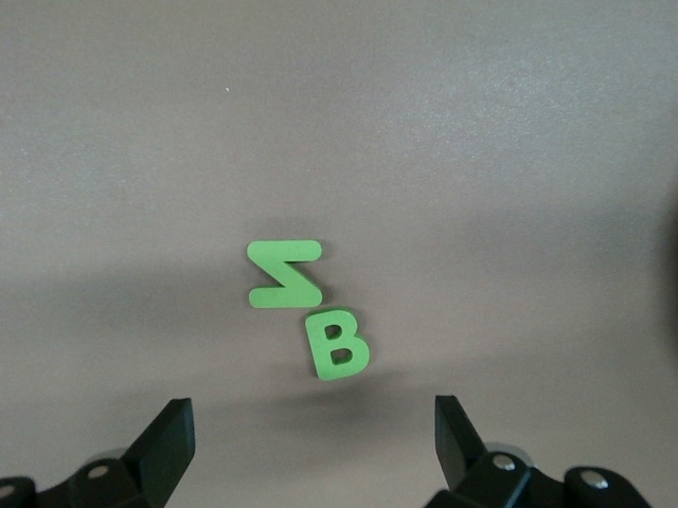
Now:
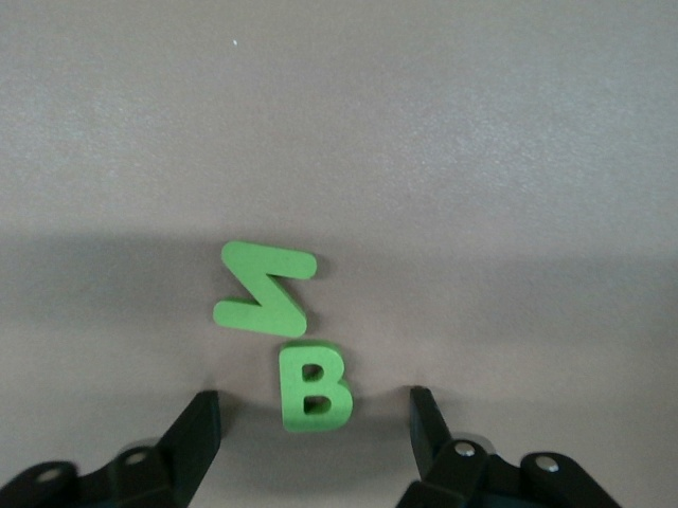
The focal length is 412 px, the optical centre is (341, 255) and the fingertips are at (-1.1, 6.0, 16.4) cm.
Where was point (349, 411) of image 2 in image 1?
[367, 357]
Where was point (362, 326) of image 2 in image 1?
[366, 289]
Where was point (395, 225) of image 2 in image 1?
[376, 207]
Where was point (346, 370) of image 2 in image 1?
[359, 326]
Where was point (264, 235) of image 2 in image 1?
[277, 232]
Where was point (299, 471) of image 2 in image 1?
[337, 411]
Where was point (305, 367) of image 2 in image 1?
[327, 328]
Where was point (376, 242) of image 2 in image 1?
[364, 222]
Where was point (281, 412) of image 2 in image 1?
[314, 365]
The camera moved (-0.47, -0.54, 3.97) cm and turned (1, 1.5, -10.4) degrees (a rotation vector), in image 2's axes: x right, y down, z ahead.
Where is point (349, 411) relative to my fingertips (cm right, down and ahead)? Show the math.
Match in image 1: (367, 357)
Lens distortion: small
With the camera's turn undone = (367, 357) rotated by (-1, -1.5, 10.4) degrees = (337, 367)
Disparity in y = 367 - 411 = -44 px
Pixels from centre = 367 - 255 = 112 px
Depth = (focal length * move down - pixels from centre * move ahead) / disparity = (412 * (-0.54) - 112 * 3.97) / (-44) = (-222.48 - 444.64) / (-44) = -667.12 / (-44) = 15.2 cm
Right of the camera = (x - centre x) * depth / focal length = (349 - 341) * 15.2 / 412 = 0.3 cm
Down from the camera = (y - centre y) * depth / focal length = (411 - 255) * 15.2 / 412 = 5.8 cm
From the fingertips = (right, down, depth) - fingertips = (0.3, 5.8, 15.2) - (-1.1, 6.0, 16.4) = (1.4, -0.2, -1.2) cm
Would the fingertips close on that exact spot? yes
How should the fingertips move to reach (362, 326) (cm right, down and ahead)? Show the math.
Match in image 1: (366, 289)
Lens distortion: small
With the camera's turn undone = (366, 289) rotated by (-1, -1.5, 10.4) degrees = (348, 299)
Disparity in y = 299 - 326 = -27 px
Pixels from centre = 299 - 255 = 44 px
Depth = (focal length * move down - pixels from centre * move ahead) / disparity = (412 * (-0.54) - 44 * 3.97) / (-27) = (-222.48 - 174.68) / (-27) = -397.16 / (-27) = 14.7 cm
Right of the camera = (x - centre x) * depth / focal length = (362 - 341) * 14.7 / 412 = 0.7 cm
Down from the camera = (y - centre y) * depth / focal length = (326 - 255) * 14.7 / 412 = 2.5 cm
From the fingertips = (right, down, depth) - fingertips = (0.7, 2.5, 14.7) - (-1.1, 6.0, 16.4) = (1.8, -3.5, -1.7) cm
Would the fingertips close on that exact spot? no
